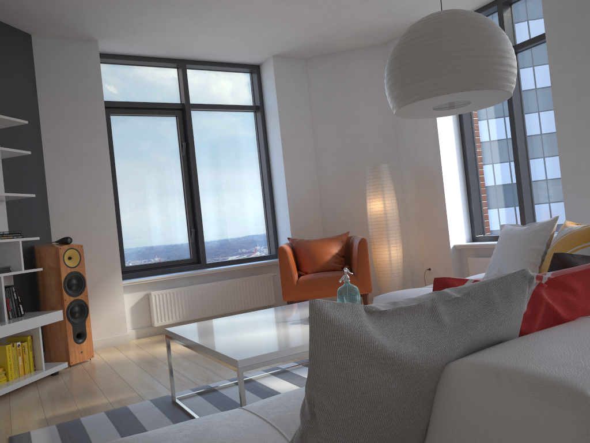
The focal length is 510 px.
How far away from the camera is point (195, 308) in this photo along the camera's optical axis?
542 cm

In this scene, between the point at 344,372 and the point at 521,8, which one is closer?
the point at 344,372

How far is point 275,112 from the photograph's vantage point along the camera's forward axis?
19.9ft

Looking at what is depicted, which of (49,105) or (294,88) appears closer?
(49,105)

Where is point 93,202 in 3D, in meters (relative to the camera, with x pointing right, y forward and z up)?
(-1.95, 4.94, 0.19)

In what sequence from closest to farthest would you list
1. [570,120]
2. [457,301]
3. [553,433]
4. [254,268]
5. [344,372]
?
[553,433] < [344,372] < [457,301] < [570,120] < [254,268]

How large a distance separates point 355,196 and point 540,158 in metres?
2.05

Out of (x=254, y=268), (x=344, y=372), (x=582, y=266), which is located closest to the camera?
(x=344, y=372)

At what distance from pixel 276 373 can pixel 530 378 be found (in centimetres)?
280

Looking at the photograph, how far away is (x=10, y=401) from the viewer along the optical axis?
343cm

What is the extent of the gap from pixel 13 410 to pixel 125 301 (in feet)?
6.53

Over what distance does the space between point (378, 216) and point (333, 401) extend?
15.7ft

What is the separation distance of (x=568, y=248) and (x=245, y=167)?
4.03m

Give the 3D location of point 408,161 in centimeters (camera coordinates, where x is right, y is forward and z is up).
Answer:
(130, 584, 68)

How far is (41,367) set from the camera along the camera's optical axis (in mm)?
3923

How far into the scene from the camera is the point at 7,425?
116 inches

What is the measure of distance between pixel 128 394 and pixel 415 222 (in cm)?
369

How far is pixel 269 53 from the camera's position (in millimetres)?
5935

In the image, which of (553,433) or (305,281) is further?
(305,281)

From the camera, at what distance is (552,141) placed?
15.8 ft

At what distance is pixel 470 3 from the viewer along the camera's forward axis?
5.09m

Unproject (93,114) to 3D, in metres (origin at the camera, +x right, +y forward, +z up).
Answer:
(-1.97, 4.99, 1.04)

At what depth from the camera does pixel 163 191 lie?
576 cm
